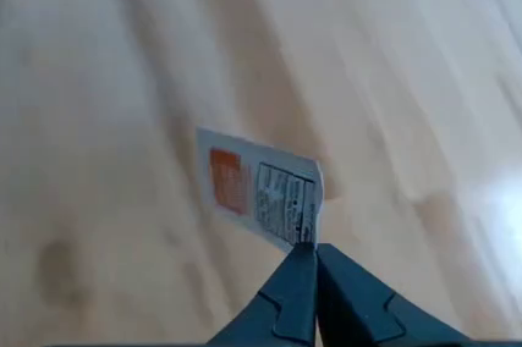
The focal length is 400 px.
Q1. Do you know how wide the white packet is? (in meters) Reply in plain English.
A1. 0.028 m wide.

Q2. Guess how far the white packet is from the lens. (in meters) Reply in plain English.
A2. It's 0.124 m away.

